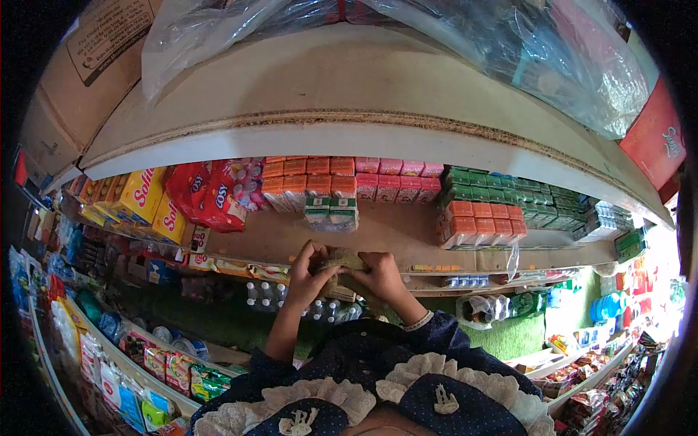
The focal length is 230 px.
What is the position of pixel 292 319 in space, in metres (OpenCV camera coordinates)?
(-0.104, 0.166, 0.359)

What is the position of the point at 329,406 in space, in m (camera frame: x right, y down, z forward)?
(-0.023, 0.190, 0.175)

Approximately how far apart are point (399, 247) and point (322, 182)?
0.799ft

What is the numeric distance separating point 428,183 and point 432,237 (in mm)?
135

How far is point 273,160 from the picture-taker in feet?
1.576

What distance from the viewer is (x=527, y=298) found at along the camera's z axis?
1.179 m

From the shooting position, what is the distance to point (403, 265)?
1.704 feet

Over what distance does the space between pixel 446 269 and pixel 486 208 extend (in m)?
0.178

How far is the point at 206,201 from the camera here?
462 mm

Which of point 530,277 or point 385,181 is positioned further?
point 530,277

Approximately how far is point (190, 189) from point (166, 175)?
0.337 feet

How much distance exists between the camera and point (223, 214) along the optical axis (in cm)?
48.6

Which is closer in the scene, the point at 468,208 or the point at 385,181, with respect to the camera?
the point at 468,208

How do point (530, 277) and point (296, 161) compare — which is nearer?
point (296, 161)

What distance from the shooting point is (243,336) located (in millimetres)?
1344

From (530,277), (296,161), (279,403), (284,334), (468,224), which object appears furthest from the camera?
(530,277)

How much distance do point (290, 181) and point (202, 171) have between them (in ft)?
0.940

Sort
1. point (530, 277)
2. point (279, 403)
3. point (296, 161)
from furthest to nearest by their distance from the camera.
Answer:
point (530, 277)
point (296, 161)
point (279, 403)

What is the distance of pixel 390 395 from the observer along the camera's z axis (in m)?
0.181

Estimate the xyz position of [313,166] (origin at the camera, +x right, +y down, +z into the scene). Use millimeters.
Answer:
(-84, -127, 477)

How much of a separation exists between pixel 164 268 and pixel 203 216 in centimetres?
120.8

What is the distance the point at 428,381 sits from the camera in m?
0.209

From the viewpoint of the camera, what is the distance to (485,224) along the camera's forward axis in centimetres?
41.9
